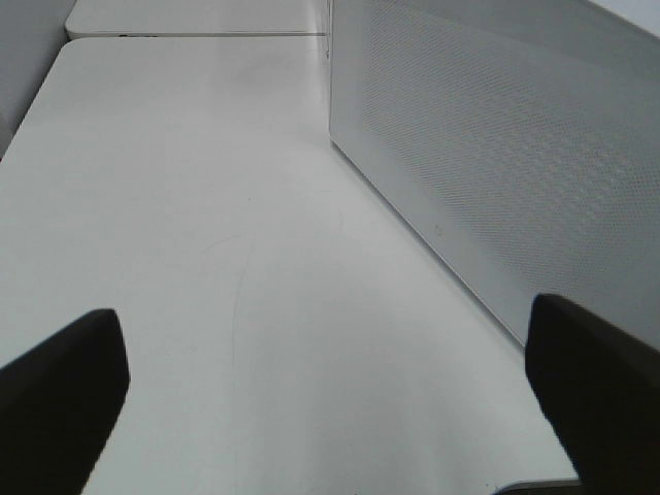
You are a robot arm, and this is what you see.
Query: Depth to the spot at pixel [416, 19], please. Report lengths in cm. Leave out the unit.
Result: 33.9
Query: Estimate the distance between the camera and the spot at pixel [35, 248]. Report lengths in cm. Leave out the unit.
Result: 42.6
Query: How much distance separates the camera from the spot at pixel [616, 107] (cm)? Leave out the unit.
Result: 24.0
